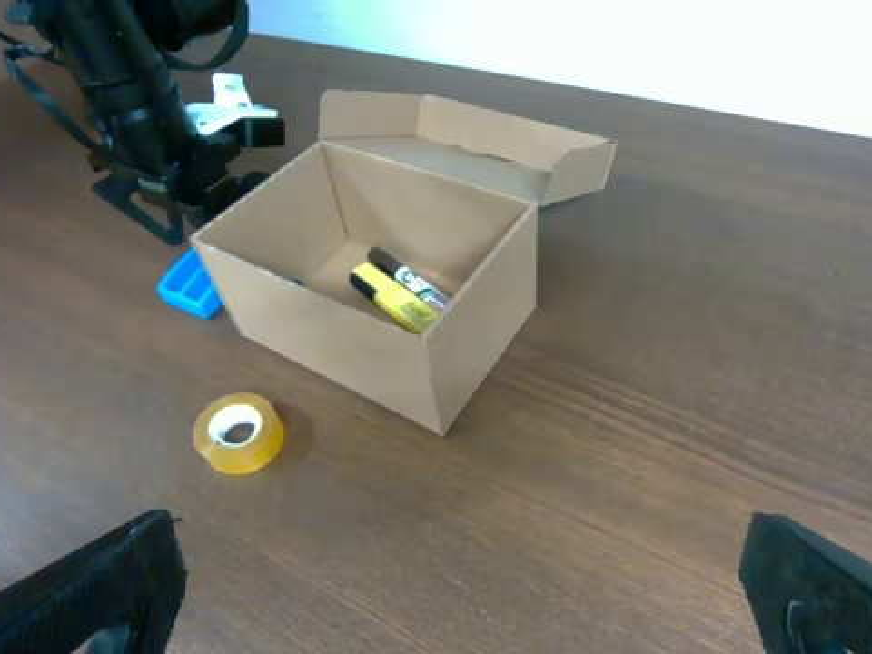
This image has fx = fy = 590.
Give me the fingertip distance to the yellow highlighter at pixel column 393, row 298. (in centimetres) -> Estimated at 37.7 centimetres.
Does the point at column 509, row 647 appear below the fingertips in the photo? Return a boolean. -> True.
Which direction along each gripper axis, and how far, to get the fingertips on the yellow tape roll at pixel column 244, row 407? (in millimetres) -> Shift 156 millimetres left, 149 millimetres down and 272 millimetres forward.
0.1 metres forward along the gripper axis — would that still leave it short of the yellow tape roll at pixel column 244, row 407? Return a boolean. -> true
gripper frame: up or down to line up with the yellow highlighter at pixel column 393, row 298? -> Shift down.
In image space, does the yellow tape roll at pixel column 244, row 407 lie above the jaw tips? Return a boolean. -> True.
